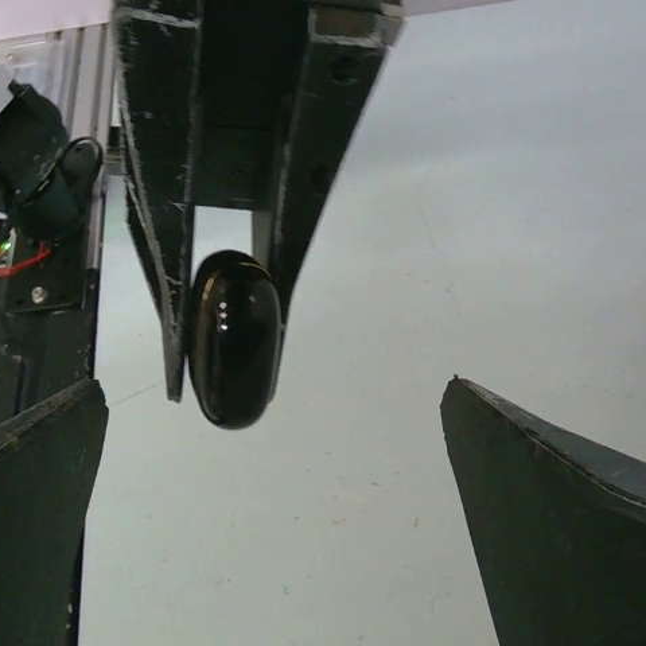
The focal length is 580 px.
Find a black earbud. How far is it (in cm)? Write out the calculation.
Location: (236, 308)
Edges: (235, 252), (235, 428)
Size in the image = 428 − 252 = 176 px
Physical size ≈ 5.3 cm
Distance from the camera = focal length × physical size / size in the image = 580 × 5.3 / 176 = 17.5 cm
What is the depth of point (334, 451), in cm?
43.7
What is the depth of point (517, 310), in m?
0.475
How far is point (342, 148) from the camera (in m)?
0.165
